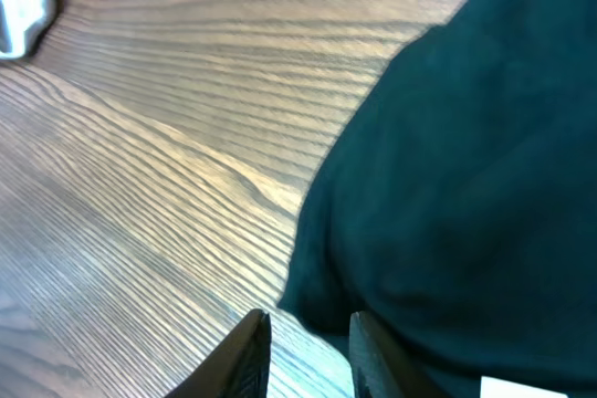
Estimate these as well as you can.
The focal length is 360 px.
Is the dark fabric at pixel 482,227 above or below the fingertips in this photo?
above
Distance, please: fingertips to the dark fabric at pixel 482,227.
3.7 inches
